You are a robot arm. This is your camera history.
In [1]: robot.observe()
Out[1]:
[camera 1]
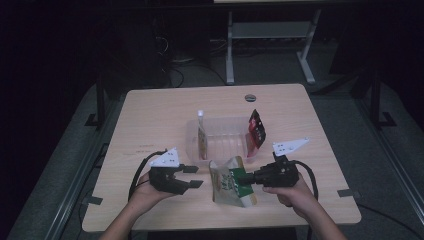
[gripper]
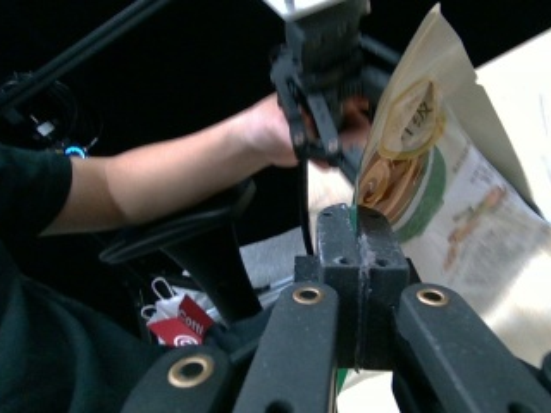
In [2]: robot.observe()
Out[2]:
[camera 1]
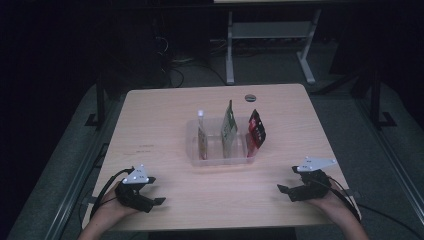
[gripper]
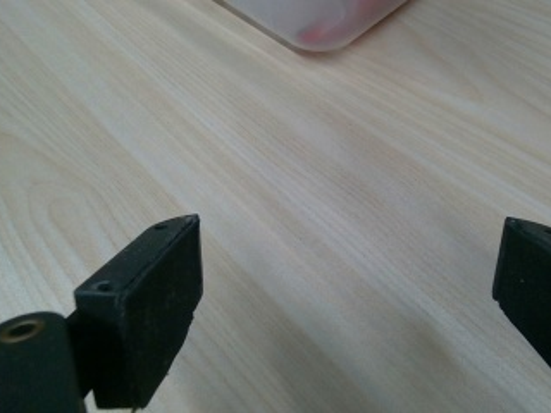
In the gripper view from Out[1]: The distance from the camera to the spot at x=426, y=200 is 5.1 in.
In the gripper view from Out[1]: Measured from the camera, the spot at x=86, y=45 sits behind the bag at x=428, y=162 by 36.1 in.
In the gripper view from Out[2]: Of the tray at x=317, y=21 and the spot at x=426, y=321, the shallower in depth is the spot at x=426, y=321.
